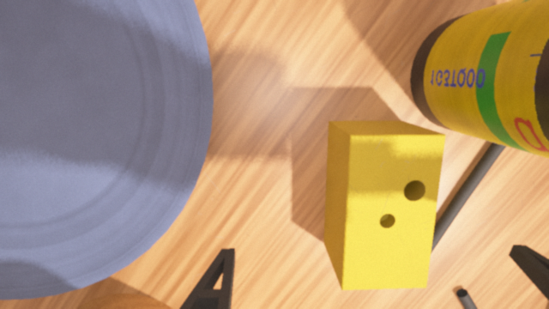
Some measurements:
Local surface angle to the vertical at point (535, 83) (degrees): 2
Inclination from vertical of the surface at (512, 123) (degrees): 0
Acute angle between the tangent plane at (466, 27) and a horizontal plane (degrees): 90
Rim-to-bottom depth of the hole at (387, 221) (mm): 8
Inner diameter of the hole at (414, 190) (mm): 10
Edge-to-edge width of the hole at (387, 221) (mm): 7
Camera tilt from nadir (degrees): 14
